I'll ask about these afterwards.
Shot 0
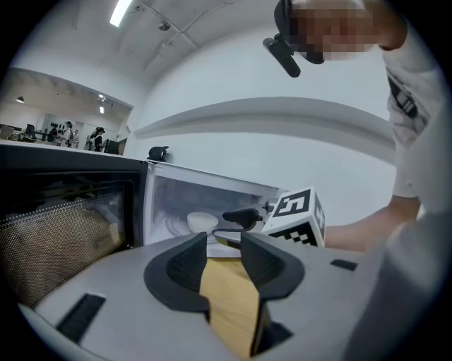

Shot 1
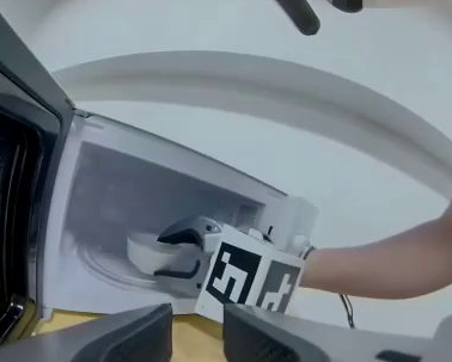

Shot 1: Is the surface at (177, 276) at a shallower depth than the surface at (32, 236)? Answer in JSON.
{"estimate": false}

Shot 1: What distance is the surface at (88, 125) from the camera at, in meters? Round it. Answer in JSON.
{"estimate_m": 0.16}

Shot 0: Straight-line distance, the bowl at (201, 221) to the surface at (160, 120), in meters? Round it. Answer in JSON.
{"estimate_m": 1.51}

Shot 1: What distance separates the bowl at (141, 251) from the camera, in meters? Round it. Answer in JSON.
{"estimate_m": 0.24}

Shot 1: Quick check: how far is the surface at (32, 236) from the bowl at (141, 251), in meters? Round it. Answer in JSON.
{"estimate_m": 0.16}

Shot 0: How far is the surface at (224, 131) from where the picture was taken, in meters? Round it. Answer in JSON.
{"estimate_m": 0.83}

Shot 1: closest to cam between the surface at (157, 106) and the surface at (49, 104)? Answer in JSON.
{"estimate": "surface at (49, 104)"}

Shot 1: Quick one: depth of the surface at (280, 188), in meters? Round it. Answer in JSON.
{"estimate_m": 0.69}

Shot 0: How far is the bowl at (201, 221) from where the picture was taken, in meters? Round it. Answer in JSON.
{"estimate_m": 0.32}

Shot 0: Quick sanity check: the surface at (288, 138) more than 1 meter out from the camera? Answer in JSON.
{"estimate": false}

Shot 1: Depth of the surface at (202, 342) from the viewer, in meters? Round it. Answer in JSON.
{"estimate_m": 0.20}

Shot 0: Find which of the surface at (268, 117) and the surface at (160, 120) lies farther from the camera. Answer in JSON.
{"estimate": "surface at (160, 120)"}

